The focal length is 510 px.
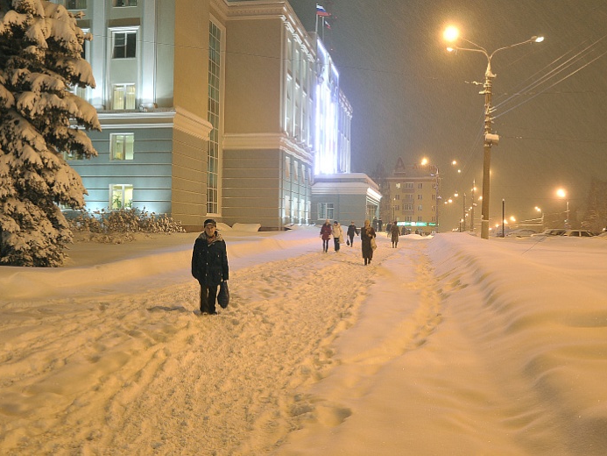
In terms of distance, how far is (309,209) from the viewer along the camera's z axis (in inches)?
2257

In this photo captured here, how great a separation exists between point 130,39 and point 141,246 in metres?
17.8

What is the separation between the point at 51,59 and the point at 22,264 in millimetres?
5828

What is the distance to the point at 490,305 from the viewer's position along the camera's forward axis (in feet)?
28.9

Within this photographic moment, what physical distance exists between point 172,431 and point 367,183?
5626 centimetres

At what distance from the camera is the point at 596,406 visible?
3.77 metres

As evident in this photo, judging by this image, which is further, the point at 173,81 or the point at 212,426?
the point at 173,81

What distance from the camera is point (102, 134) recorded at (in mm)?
33170

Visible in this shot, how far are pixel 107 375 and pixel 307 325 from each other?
12.2 ft

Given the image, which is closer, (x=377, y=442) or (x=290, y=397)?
(x=377, y=442)

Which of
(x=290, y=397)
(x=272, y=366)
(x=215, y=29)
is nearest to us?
(x=290, y=397)

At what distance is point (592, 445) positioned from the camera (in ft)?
11.1

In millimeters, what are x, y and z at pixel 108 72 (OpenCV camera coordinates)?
(-12675, -10093, 33448)

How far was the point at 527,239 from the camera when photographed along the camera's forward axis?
4046 centimetres

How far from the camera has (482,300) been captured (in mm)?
9637

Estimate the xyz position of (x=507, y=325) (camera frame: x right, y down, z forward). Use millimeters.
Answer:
(2839, 1358, 7093)

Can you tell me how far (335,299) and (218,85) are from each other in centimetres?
3485

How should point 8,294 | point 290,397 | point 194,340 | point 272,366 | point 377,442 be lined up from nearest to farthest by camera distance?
point 377,442
point 290,397
point 272,366
point 194,340
point 8,294

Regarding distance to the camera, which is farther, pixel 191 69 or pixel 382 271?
pixel 191 69

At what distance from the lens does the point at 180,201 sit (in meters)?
33.6

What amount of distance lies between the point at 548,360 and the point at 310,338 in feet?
12.3

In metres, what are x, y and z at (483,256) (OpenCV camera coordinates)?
(5.42, 0.85, 15.32)

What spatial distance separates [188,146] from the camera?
113 ft
